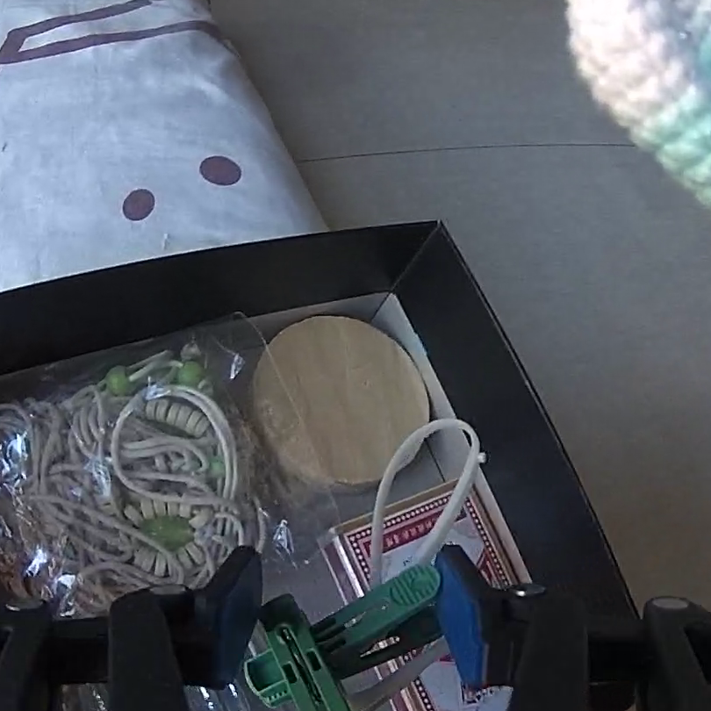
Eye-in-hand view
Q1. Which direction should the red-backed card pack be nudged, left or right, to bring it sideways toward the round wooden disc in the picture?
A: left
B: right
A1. A

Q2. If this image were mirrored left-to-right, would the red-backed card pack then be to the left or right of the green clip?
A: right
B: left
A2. B

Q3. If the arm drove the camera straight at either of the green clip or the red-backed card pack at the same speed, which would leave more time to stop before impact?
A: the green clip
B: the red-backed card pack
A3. B

